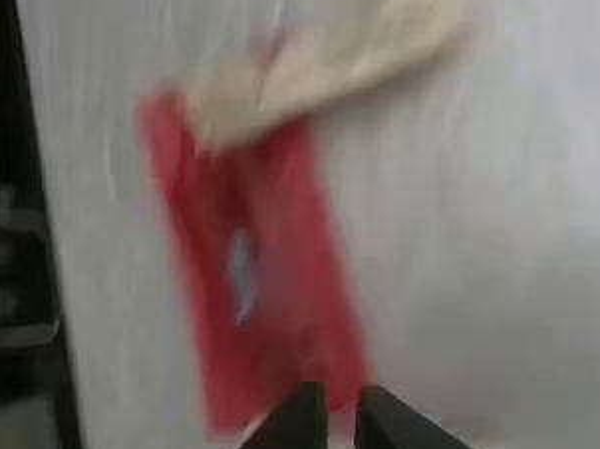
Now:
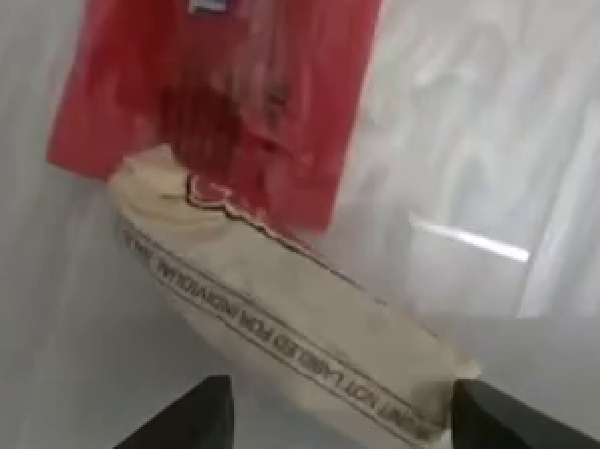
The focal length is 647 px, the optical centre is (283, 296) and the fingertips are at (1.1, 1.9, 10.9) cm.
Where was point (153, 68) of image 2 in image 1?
[237, 363]
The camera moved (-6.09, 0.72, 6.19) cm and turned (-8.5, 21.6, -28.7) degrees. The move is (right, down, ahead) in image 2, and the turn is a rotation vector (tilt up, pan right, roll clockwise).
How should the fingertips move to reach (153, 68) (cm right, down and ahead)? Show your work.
Same point in image 1: (237, 363)
Lens distortion: small
With the camera's turn undone = (237, 363) rotated by (8.5, -21.6, 28.7) degrees = (-23, 173)
Shift in x = -23 - 153 = -176 px
Pixels from centre = -23 - 283 = -306 px
Depth = (focal length * move right - pixels from centre * move ahead) / shift = (647 * (-6.09) - (-306) * 6.19) / (-176) = (-3940.23 - (-1894.14)) / (-176) = -2046.09 / (-176) = 11.6 cm
Right of the camera = (x - centre x) * depth / focal length = (153 - 283) * 11.6 / 647 = -2.3 cm
Down from the camera = (y - centre y) * depth / focal length = (68 - 296) * 11.6 / 647 = -4.1 cm
From the fingertips = (right, down, depth) - fingertips = (-2.3, -4.1, 11.6) - (1.1, 1.9, 10.9) = (-3.4, -6.0, 0.7) cm
Is that point where the fingertips would close? no
